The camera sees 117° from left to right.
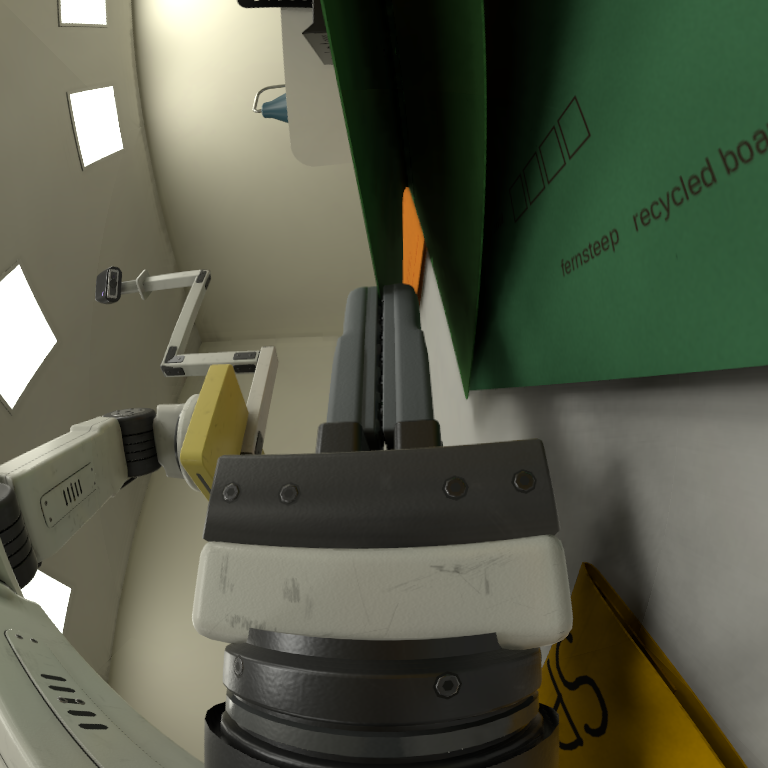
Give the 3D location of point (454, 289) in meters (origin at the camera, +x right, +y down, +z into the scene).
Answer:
(0.033, -0.044, 0.168)

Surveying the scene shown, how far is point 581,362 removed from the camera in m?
0.07

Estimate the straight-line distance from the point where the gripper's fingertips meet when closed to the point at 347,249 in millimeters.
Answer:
3495

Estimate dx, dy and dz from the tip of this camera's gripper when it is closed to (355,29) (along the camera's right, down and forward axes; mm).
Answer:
(-9, -85, -46)

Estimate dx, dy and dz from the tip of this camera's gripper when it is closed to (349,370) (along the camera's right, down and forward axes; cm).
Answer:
(-0.9, 2.4, -2.9)

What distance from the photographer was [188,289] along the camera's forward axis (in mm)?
3506

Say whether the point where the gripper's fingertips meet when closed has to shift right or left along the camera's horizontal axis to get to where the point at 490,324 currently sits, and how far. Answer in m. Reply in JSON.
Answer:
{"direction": "right", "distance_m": 0.040}

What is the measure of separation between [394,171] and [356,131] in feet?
0.49

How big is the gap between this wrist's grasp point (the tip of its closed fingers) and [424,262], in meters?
0.22

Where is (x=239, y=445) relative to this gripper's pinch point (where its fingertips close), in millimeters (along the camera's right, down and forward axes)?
(-203, 114, 369)

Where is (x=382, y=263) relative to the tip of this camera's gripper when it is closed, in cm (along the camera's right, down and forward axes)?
(0.0, -1.5, 0.1)

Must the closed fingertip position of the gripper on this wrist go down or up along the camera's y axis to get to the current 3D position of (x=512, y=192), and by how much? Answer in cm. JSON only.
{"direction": "up", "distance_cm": 3.2}

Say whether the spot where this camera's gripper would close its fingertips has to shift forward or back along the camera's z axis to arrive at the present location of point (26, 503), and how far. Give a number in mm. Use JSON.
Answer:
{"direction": "forward", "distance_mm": 72}

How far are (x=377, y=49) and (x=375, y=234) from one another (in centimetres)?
13.6

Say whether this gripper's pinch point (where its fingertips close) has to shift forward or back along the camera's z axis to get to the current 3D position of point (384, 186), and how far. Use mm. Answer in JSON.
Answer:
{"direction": "forward", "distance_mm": 19}

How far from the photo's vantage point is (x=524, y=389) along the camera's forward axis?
0.440 ft

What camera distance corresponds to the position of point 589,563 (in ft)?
0.27

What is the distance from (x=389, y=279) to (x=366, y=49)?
98 millimetres

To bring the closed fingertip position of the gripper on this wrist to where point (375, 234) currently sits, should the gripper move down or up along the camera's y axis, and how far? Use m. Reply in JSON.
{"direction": "up", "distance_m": 0.020}

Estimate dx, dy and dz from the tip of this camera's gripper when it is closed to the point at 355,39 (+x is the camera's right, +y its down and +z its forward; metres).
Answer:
(-0.009, -0.079, -0.046)
